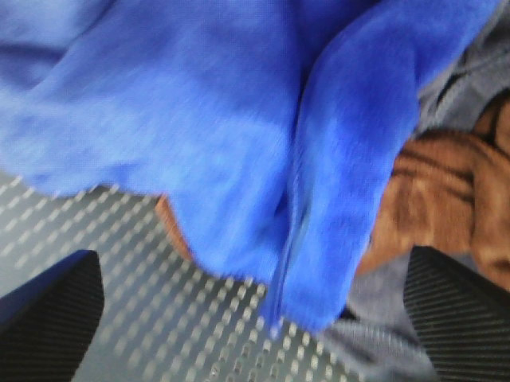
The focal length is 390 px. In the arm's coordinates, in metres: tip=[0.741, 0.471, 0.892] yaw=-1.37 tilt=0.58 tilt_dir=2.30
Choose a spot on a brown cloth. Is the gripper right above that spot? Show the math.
Brown cloth: pixel (446, 191)
Spot straight below the gripper: (344, 144)
Offset right in the picture: about 0.049 m
Offset up in the picture: about -0.022 m
Picture right, in the arm's axes = (cos(yaw), sin(yaw)) = (cos(-1.37), sin(-1.37)) = (0.199, -0.980)
Picture up, in the arm's axes = (-sin(yaw), cos(yaw)) = (0.980, 0.199)
Move = offset right * picture right + offset up * picture up = 0.049 * (0.199, -0.980) + (-0.022) * (0.980, 0.199) = (-0.012, -0.052) m
Target = tip + move = (0.741, 0.471) + (-0.012, -0.052) = (0.729, 0.419) m
Distance to move = sqrt((-0.012)^2 + (-0.052)^2) = 0.053 m
Lined up (within 0.02 m)? 0.053 >= 0.02, so no
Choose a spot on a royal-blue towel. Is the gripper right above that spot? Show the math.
Royal-blue towel: pixel (239, 136)
Spot straight below the gripper: (344, 144)
Offset right in the picture: about -0.042 m
Offset up in the picture: about 0.004 m
Picture right, in the arm's axes = (cos(yaw), sin(yaw)) = (cos(-1.37), sin(-1.37)) = (0.199, -0.980)
Picture up, in the arm's axes = (-sin(yaw), cos(yaw)) = (0.980, 0.199)
Move = offset right * picture right + offset up * picture up = -0.042 * (0.199, -0.980) + 0.004 * (0.980, 0.199) = (-0.004, 0.042) m
Target = tip + move = (0.741, 0.471) + (-0.004, 0.042) = (0.737, 0.513) m
Distance to move = sqrt((-0.004)^2 + 0.042^2) = 0.042 m
Lined up (within 0.02 m)? 0.042 >= 0.02, so no
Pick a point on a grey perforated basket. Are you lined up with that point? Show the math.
Grey perforated basket: pixel (144, 271)
Spot straight below the gripper: (344, 144)
Offset right in the picture: about -0.098 m
Offset up in the picture: about -0.102 m
Picture right, in the arm's axes = (cos(yaw), sin(yaw)) = (cos(-1.37), sin(-1.37)) = (0.199, -0.980)
Picture up, in the arm's axes = (-sin(yaw), cos(yaw)) = (0.980, 0.199)
Move = offset right * picture right + offset up * picture up = -0.098 * (0.199, -0.980) + (-0.102) * (0.980, 0.199) = (-0.119, 0.076) m
Target = tip + move = (0.741, 0.471) + (-0.119, 0.076) = (0.622, 0.547) m
Distance to move = sqrt((-0.119)^2 + 0.076^2) = 0.141 m
Lined up (within 0.02 m)? 0.141 >= 0.02, so no
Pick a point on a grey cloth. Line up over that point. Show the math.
Grey cloth: pixel (374, 342)
Spot straight below the gripper: (344, 144)
Offset right in the picture: about 0.041 m
Offset up in the picture: about -0.113 m
Picture right, in the arm's axes = (cos(yaw), sin(yaw)) = (cos(-1.37), sin(-1.37)) = (0.199, -0.980)
Picture up, in the arm's axes = (-sin(yaw), cos(yaw)) = (0.980, 0.199)
Move = offset right * picture right + offset up * picture up = 0.041 * (0.199, -0.980) + (-0.113) * (0.980, 0.199) = (-0.103, -0.063) m
Target = tip + move = (0.741, 0.471) + (-0.103, -0.063) = (0.638, 0.408) m
Distance to move = sqrt((-0.103)^2 + (-0.063)^2) = 0.121 m
Lined up before the move (within 0.02 m)? 0.121 >= 0.02, so no
